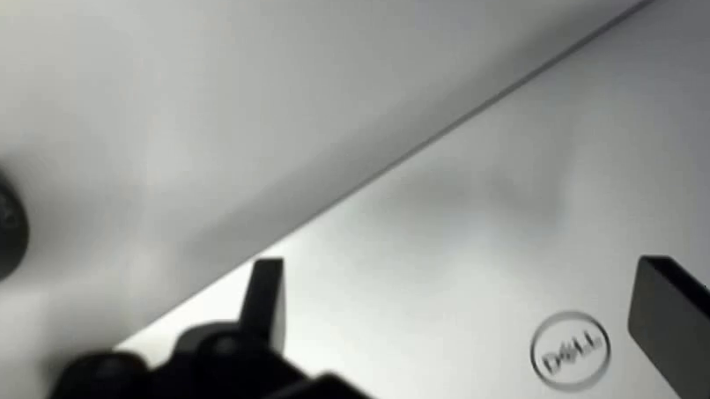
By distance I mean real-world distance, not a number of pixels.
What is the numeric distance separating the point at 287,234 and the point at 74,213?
4.48 inches

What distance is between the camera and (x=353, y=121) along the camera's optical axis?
0.329m

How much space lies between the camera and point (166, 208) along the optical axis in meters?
0.332

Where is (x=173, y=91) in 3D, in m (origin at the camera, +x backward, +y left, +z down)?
(-0.334, 0.094, -0.056)

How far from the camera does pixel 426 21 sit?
32.9cm

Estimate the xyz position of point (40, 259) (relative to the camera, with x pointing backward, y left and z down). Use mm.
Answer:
(-335, 166, 32)

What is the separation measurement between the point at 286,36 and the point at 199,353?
0.247m

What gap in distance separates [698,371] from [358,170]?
0.212 m

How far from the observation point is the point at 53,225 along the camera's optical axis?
13.19 inches

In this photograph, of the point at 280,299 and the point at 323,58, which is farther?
the point at 323,58

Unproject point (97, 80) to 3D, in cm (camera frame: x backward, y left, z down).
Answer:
(-33.7, 13.6, -6.3)

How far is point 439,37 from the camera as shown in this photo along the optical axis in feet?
1.077

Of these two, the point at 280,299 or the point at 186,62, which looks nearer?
the point at 280,299

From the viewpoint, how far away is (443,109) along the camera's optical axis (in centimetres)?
32.6

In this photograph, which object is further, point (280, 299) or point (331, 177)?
point (331, 177)

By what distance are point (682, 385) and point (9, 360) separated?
0.322m

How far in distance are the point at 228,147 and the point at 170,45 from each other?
62 millimetres

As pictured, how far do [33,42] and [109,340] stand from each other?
163 mm

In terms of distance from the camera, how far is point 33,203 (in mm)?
336

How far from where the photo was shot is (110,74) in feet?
1.105

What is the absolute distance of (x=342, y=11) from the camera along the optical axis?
1.088 feet
